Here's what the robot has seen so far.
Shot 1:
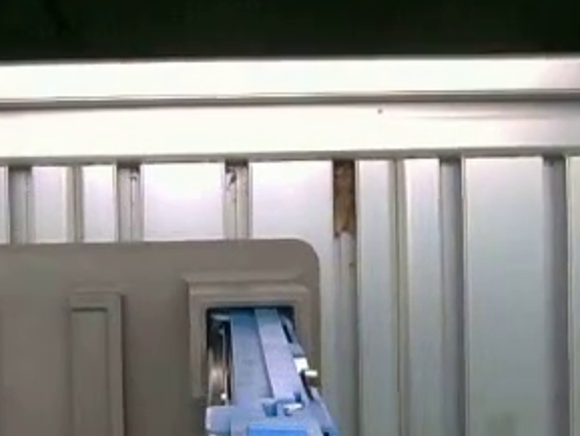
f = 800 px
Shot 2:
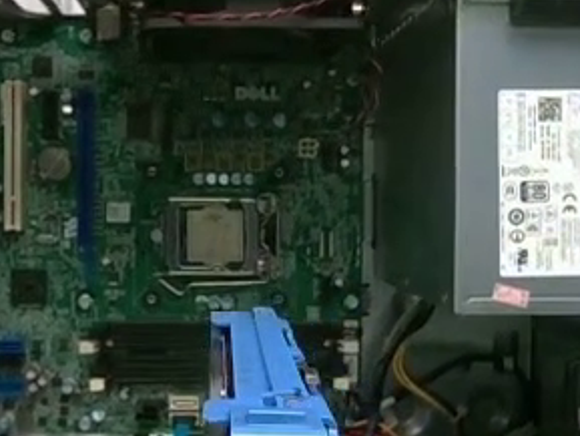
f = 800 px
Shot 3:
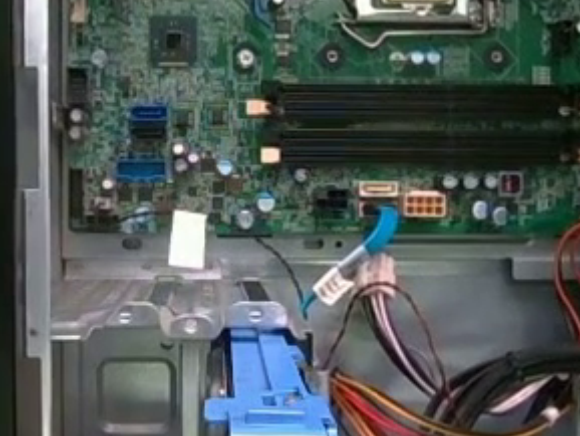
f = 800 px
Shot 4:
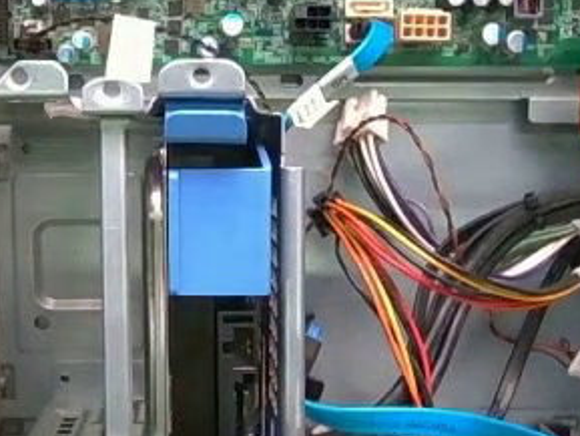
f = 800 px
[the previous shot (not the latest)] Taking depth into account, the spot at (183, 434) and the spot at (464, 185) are seventeen centimetres apart.
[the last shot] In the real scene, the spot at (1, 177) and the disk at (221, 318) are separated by seventeen centimetres, point to point.
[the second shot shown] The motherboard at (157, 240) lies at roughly forty-six centimetres from the camera.
